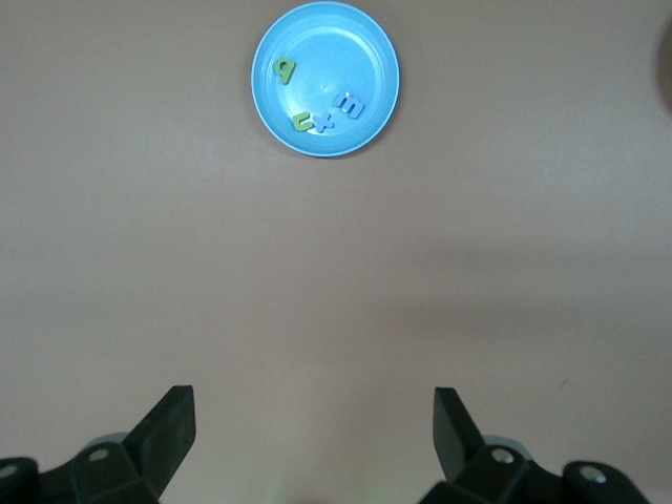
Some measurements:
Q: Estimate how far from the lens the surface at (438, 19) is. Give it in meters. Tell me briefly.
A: The surface at (438, 19) has a depth from the camera of 0.553 m.
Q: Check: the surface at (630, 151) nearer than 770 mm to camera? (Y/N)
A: Y
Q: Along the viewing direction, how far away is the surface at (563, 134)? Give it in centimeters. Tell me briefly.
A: The z-distance from the camera to the surface at (563, 134) is 57.2 cm.
